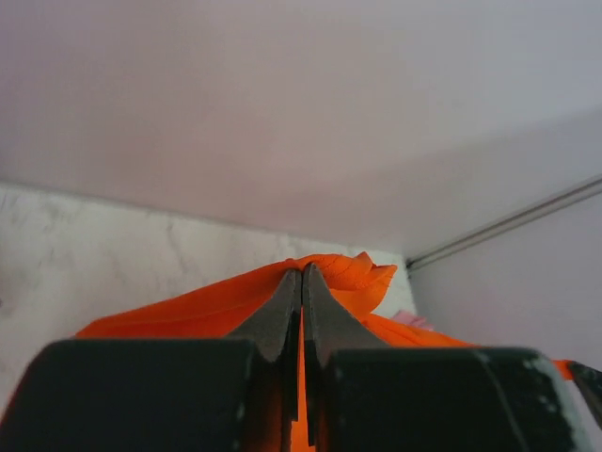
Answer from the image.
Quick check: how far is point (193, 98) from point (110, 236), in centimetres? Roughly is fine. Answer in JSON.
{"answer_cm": 27}

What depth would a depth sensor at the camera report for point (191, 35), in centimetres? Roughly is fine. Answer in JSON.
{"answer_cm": 34}

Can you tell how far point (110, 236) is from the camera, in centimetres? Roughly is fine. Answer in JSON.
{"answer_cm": 55}

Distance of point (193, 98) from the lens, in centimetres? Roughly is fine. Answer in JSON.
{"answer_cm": 40}

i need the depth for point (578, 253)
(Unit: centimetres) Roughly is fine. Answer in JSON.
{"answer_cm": 73}

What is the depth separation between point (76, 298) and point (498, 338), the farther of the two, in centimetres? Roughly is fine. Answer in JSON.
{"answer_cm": 34}

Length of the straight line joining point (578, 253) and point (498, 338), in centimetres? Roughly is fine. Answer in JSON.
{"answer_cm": 25}

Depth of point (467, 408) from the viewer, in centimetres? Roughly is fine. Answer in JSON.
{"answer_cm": 3}

